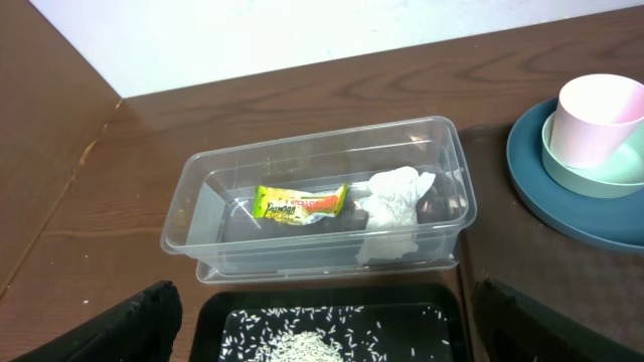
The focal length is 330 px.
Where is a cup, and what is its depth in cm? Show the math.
Location: (600, 107)
Edge pixels: (591, 167), (606, 74)
Span in the image = sqrt((606 - 591)^2 + (167 - 74)^2) = 94 px
Actual span: about 9.7 cm
Depth = focal length * actual span / span in the image = 330 * 9.7 / 94 = 34.1 cm
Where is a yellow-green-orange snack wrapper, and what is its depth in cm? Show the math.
Location: (296, 207)
Edge pixels: (253, 206), (342, 204)
Span in the image = sqrt((342 - 253)^2 + (206 - 204)^2) = 89 px
Actual span: about 12.0 cm
Depth = focal length * actual span / span in the image = 330 * 12.0 / 89 = 44.5 cm
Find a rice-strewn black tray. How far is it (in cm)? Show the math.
Location: (413, 310)
Edge pixels: (198, 323), (461, 323)
Span in the image = 461 - 198 = 263 px
Actual span: about 28.1 cm
Depth = focal length * actual span / span in the image = 330 * 28.1 / 263 = 35.3 cm
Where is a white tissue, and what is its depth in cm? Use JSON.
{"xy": [396, 186], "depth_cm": 39.4}
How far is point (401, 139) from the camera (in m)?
0.38
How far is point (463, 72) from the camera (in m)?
0.52
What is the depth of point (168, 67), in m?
0.67
